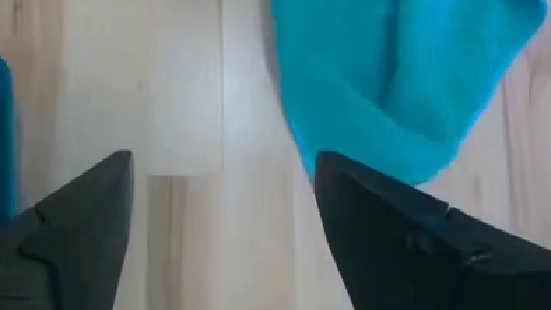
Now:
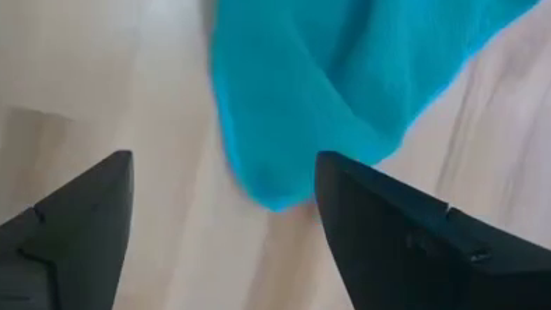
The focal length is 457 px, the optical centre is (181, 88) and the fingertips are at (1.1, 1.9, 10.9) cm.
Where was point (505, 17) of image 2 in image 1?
[520, 37]
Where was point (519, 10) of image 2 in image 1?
[530, 29]
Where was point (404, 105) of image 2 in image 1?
[448, 123]
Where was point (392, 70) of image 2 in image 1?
[431, 97]
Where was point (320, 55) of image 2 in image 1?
[368, 95]
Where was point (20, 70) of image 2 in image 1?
[149, 148]
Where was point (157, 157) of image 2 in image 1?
[258, 195]
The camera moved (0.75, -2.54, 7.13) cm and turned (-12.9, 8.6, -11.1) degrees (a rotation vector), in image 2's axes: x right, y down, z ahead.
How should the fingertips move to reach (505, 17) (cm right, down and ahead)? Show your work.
Same point in image 1: (520, 37)
Lens distortion: small
Corrected for the turn = (520, 37) rotated by (12.9, -8.6, 11.1) degrees = (446, -4)
Parallax in x = 446 − 505 = -59 px
Pixels from centre = 446 − 181 = 265 px
Depth = (focal length × move right − pixels from centre × move ahead) / parallax = (457 × 0.75 − 265 × 7.13) / (-59) = (342.75 − 1889.45) / (-59) = -1546.7 / (-59) = 26.2 cm
Right of the camera ≈ 18.8 cm
Down from the camera ≈ -4.2 cm
Offset = (right, down, depth) − fingertips = (18.8, -4.2, 26.2) − (1.1, 1.9, 10.9) = (17.7, -6.1, 15.3) cm
If I closed now, would that point be between the fingertips? no
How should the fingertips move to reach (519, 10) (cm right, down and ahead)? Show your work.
Same point in image 1: (530, 29)
Lens distortion: small
Corrected for the turn = (530, 29) rotated by (12.9, -8.6, 11.1) degrees = (456, -9)
Parallax in x = 456 − 519 = -63 px
Pixels from centre = 456 − 181 = 275 px
Depth = (focal length × move right − pixels from centre × move ahead) / parallax = (457 × 0.75 − 275 × 7.13) / (-63) = (342.75 − 1960.75) / (-63) = -1618 / (-63) = 25.7 cm
Right of the camera ≈ 19.3 cm
Down from the camera ≈ -4.5 cm
Offset = (right, down, depth) − fingertips = (19.3, -4.5, 25.7) − (1.1, 1.9, 10.9) = (18.2, -6.4, 14.8) cm
If I closed now, would that point be between the fingertips? no
